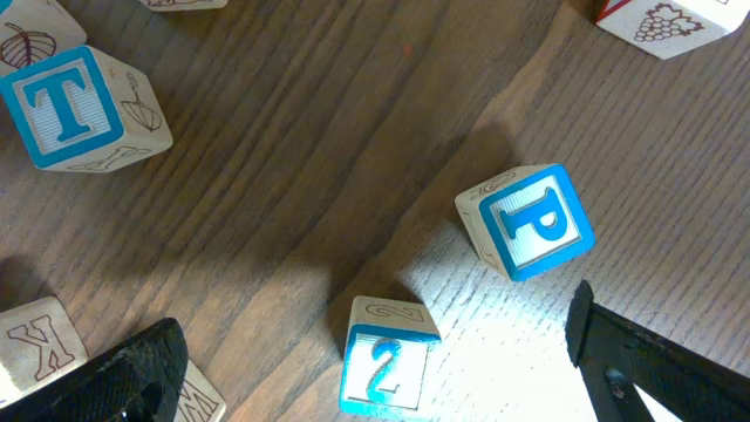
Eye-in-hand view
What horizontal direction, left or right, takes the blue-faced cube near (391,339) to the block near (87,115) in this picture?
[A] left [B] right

[A]

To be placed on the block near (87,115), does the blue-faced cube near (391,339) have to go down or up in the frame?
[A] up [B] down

[A]

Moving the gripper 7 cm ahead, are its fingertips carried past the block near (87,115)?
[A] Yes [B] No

[A]

